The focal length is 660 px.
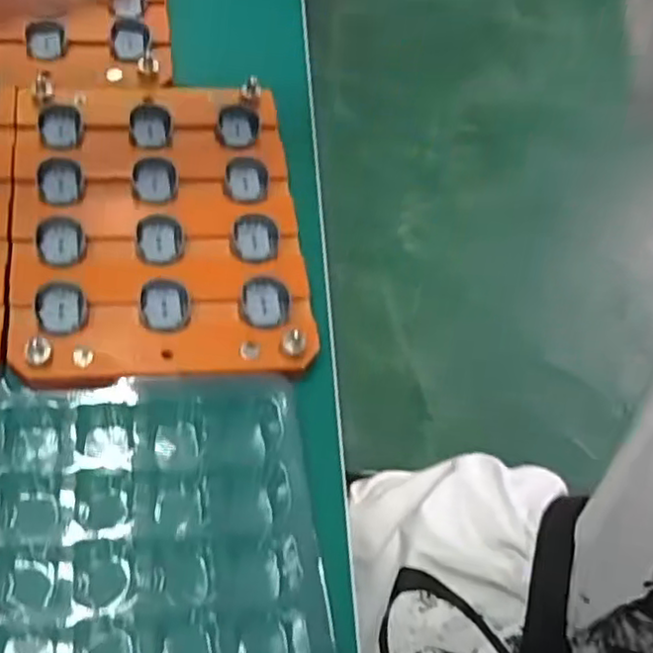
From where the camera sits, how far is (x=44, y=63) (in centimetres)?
38.0

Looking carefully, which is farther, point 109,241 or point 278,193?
point 278,193

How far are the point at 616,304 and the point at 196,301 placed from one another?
114.7cm

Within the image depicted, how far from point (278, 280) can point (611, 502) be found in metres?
0.202

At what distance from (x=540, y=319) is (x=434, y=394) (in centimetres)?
24.0

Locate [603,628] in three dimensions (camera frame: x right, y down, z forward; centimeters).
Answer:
(13.0, 14.7, 33.4)

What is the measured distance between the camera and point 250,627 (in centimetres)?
26.1

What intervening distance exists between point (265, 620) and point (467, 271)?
1140 millimetres

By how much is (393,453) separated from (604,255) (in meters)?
0.538

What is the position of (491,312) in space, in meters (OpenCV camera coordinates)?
(0.290, -0.017, 1.317)

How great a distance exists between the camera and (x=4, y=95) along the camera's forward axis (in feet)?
1.210

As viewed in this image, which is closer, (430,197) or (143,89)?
(143,89)

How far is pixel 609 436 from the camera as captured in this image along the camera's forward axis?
4.012 feet

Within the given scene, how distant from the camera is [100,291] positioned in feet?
1.043

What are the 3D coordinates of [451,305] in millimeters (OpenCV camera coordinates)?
(221, -31, 1319)

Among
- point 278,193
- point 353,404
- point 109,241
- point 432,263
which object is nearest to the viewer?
point 109,241

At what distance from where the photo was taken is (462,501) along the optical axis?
42.7 cm

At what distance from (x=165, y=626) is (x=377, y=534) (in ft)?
0.689

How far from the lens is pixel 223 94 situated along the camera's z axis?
40.4 centimetres

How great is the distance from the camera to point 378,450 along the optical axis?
1176mm

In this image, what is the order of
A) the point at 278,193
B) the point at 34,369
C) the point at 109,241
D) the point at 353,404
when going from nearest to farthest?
the point at 34,369
the point at 109,241
the point at 278,193
the point at 353,404

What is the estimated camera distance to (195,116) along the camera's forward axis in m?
0.392

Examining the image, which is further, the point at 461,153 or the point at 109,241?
the point at 461,153
